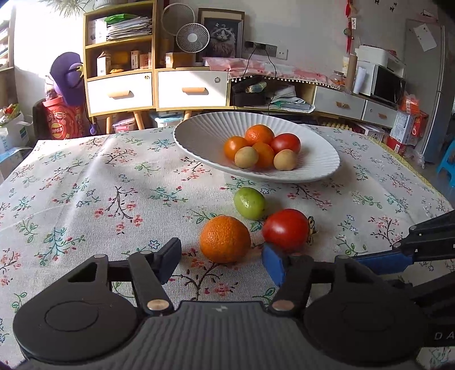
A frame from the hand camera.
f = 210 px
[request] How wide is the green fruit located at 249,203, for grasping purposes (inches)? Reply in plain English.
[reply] 1.2 inches, roughly.
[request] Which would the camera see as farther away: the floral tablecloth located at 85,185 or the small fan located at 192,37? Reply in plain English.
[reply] The small fan, I'd say.
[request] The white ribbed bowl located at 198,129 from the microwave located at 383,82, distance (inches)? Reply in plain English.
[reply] Close to 61.1 inches.
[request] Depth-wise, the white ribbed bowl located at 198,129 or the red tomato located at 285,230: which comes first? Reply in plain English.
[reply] The red tomato is in front.
